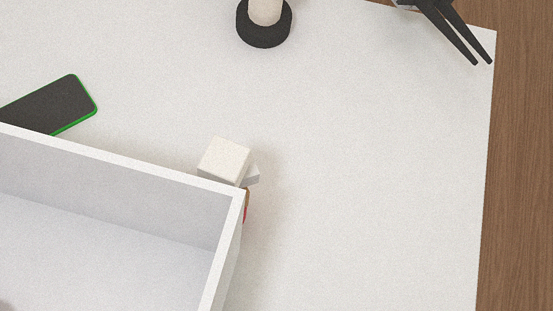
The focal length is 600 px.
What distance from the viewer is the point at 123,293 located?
0.72 m

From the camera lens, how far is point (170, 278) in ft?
2.42

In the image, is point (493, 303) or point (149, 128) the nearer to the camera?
point (149, 128)

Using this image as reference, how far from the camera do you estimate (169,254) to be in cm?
74.9

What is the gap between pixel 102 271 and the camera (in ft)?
2.41

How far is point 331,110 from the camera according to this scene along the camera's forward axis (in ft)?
2.81

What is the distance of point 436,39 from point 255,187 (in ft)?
1.22

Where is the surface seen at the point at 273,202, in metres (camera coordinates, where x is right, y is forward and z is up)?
(-0.004, 0.792, -0.062)

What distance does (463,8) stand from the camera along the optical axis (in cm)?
174.9

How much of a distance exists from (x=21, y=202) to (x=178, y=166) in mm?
200

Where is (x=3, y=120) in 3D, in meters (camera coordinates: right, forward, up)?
(-0.360, 0.797, 0.046)

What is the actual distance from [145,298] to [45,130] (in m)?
0.26

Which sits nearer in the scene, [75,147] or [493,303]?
[75,147]

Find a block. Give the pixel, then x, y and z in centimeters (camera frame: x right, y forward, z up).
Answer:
(224, 161), at (-5.4, 62.2, -0.7)

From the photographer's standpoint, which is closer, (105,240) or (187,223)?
(187,223)

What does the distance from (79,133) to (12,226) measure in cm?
14.7

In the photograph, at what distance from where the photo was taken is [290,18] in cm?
87.4

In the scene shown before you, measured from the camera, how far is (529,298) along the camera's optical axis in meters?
1.41
